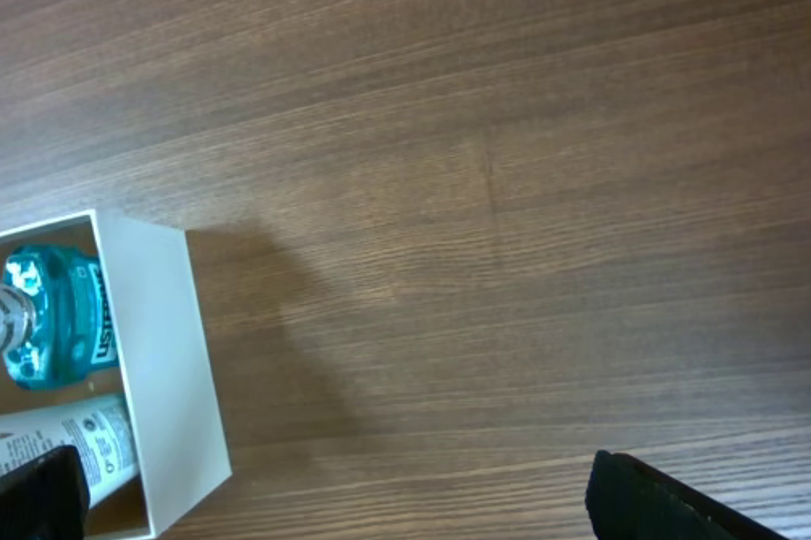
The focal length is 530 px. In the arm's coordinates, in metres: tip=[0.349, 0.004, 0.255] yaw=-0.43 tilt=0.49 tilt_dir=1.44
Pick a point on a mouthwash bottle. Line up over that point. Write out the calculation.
Mouthwash bottle: at (34, 317)
Spot straight below the gripper: (413, 346)
Gap right in the picture ≈ -0.178 m
Gap up in the picture ≈ 0.022 m
Picture right, in the arm's axes = (cos(yaw), sin(yaw)) = (cos(-0.43), sin(-0.43)) = (0.909, -0.417)
Picture up, in the arm's axes = (-sin(yaw), cos(yaw)) = (0.417, 0.909)
Move = gap right × picture right + gap up × picture up = -0.178 × (0.909, -0.417) + 0.022 × (0.417, 0.909) = (-0.153, 0.094) m
Goal = tip + move = (0.349, 0.004) + (-0.153, 0.094) = (0.196, 0.098) m
Length of the move = √((-0.153)² + 0.094²) = 0.180 m
Lined up before moving (within 0.02 m)? 0.180 ≥ 0.02, so no
